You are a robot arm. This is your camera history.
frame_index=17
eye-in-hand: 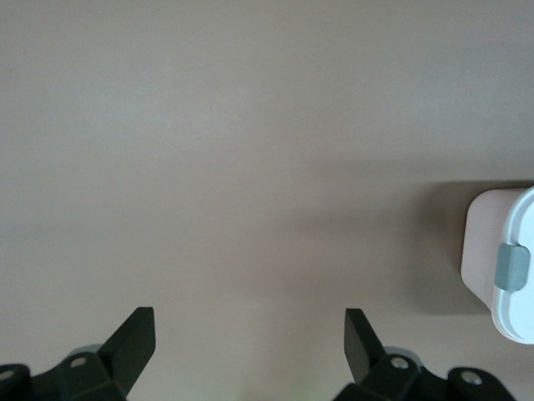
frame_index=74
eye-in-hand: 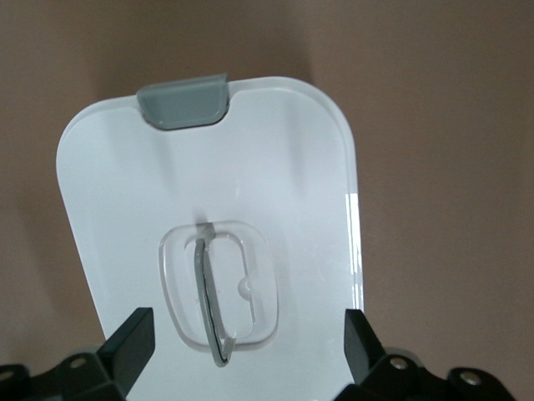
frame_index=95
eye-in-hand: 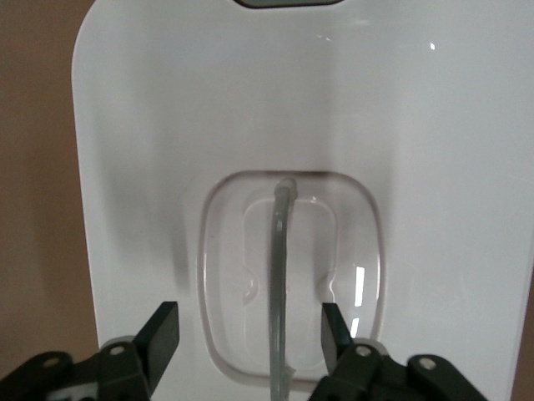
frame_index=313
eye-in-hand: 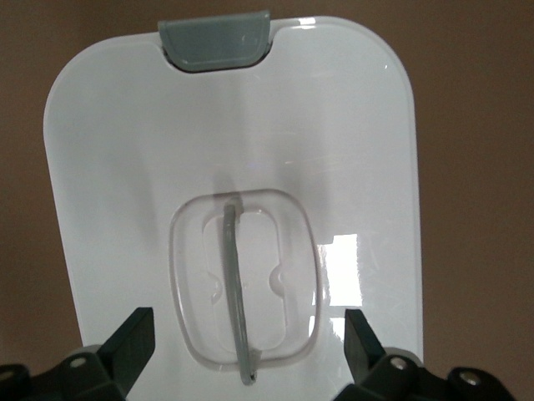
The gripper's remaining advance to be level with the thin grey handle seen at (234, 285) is 63 mm.
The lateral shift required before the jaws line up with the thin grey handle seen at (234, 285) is 14 mm to the left.
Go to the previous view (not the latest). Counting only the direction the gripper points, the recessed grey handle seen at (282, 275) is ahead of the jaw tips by 25 mm.
